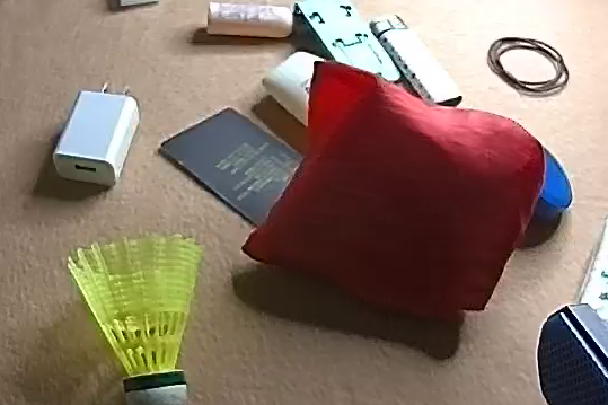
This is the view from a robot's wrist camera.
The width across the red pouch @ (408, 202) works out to 10.6 centimetres.
